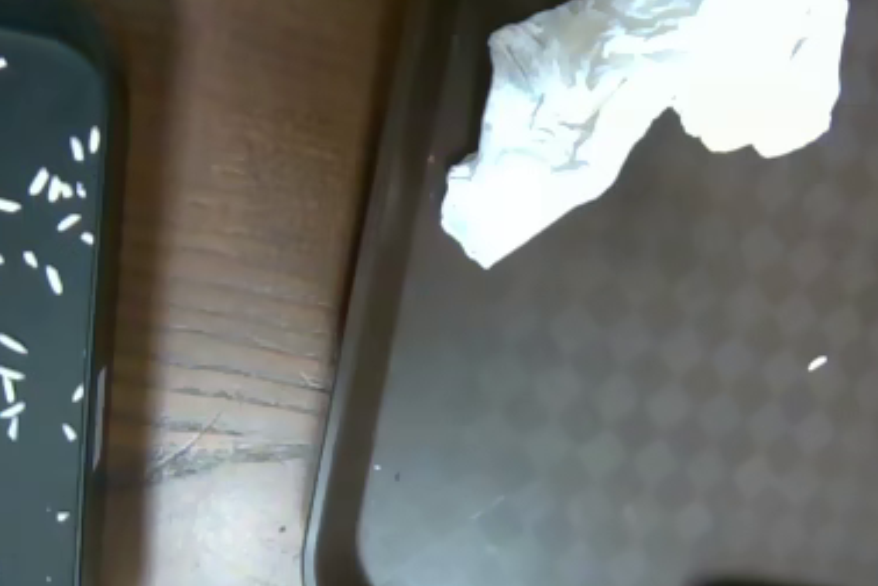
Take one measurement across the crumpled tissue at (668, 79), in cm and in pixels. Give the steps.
Real span: about 9.9 cm
Edges: (468, 157), (847, 11)
Span in pixels = sqrt((847 - 468)^2 + (157 - 11)^2) = 406 px
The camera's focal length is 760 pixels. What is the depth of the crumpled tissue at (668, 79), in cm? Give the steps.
Depth = focal length * real span / span in pixels = 760 * 9.9 / 406 = 18.5 cm
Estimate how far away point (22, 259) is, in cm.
18.0
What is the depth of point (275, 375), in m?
0.20
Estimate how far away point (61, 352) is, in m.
0.19
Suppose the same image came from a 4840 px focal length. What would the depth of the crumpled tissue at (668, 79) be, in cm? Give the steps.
Depth = focal length * real span / span in pixels = 4840 * 9.9 / 406 = 118.0 cm
